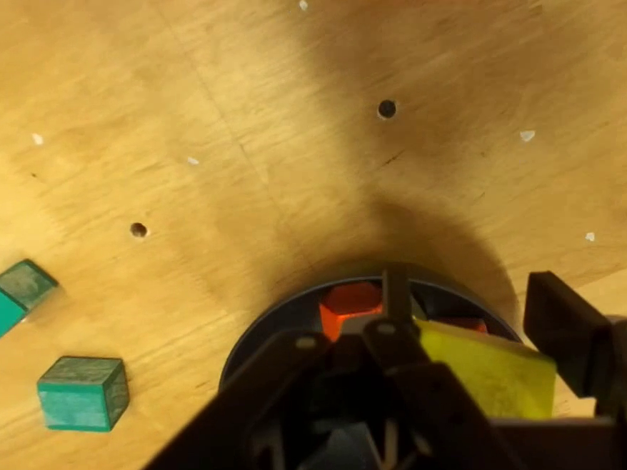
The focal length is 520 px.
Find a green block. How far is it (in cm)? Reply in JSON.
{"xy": [82, 386], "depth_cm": 31.7}
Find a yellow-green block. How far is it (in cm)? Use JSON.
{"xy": [507, 373], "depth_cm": 14.8}
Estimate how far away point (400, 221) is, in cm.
30.2
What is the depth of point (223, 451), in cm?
8.5
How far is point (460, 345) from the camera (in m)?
0.147
